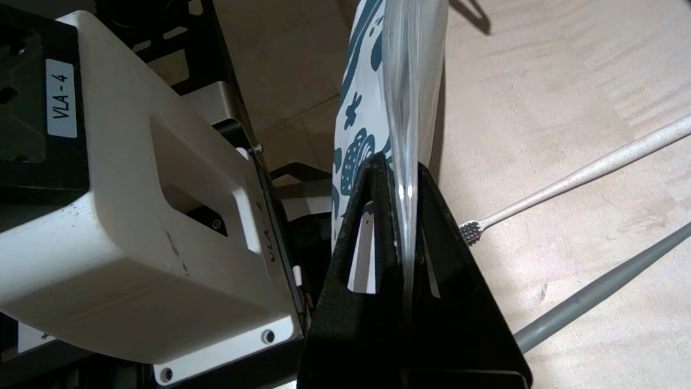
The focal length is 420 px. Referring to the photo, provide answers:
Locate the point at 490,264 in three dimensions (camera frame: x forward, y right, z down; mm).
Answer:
(251, 86, 41)

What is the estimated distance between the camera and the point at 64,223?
0.546ft

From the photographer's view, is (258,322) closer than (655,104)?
No

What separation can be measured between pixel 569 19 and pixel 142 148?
11.28 inches

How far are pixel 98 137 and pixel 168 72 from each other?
357mm

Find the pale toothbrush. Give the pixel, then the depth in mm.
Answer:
(595, 168), 247 mm

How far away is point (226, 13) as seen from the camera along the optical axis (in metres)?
1.44

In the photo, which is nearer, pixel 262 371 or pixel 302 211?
pixel 262 371

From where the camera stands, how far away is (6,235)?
169 millimetres

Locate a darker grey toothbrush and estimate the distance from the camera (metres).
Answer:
(628, 272), 0.227 metres

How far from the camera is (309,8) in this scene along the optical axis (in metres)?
1.34

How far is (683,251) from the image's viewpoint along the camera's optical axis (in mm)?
226

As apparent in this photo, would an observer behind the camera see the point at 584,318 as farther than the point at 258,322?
No

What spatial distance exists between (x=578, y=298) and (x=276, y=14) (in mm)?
1359

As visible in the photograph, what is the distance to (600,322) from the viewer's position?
226 millimetres

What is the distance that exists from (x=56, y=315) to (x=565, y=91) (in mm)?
315

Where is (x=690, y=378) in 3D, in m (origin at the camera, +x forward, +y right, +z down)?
(0.209, 0.173, 0.092)

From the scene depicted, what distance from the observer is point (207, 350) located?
0.37 m

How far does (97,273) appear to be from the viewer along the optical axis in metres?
0.18
